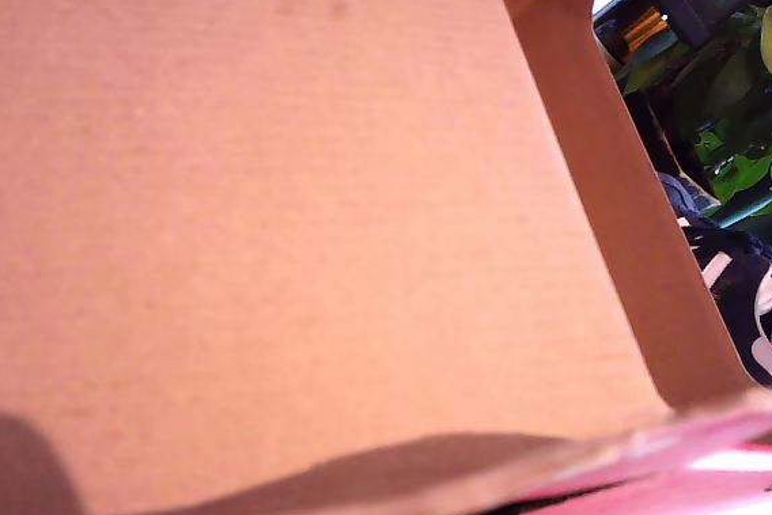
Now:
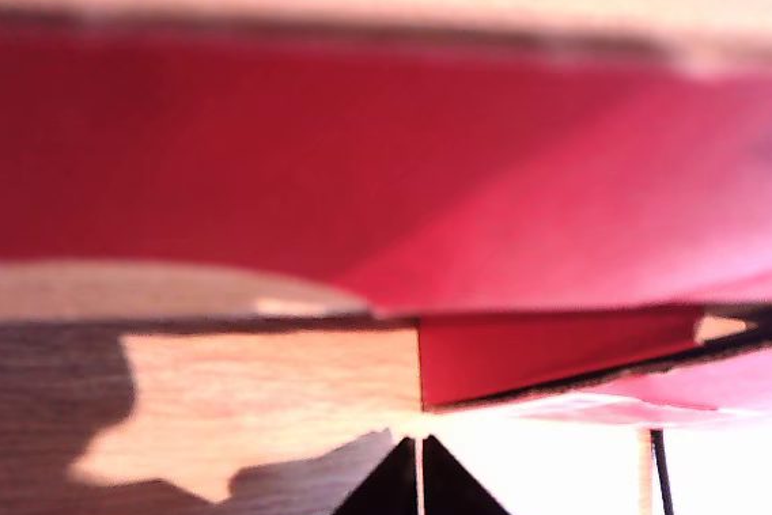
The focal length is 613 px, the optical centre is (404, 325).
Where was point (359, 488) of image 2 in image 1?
on the gripper
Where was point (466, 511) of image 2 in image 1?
on the gripper
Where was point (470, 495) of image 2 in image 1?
on the gripper
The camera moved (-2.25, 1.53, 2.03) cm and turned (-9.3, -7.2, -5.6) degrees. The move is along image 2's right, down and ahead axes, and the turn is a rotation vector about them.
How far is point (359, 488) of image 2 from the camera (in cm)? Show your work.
Match in image 1: it moves with the camera, so can't triangulate
Estimated depth: about 10.5 cm
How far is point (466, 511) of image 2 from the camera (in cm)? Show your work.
Match in image 1: it moves with the camera, so can't triangulate
Estimated depth: about 9.6 cm
